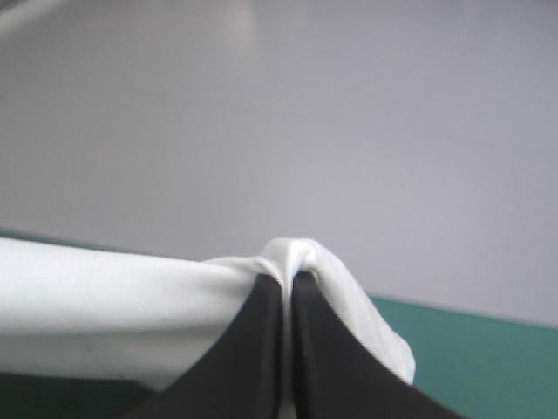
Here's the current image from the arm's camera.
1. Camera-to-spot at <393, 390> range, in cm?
6.7 cm
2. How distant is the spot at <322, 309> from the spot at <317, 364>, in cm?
2.1 cm
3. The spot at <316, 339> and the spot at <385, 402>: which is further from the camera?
the spot at <316, 339>
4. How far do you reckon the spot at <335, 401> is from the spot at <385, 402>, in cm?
0.7 cm
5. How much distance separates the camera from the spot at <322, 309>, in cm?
9.5 cm
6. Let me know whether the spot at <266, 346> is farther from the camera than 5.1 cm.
yes
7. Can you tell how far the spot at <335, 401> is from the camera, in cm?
6.3 cm
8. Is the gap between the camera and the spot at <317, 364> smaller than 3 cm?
no
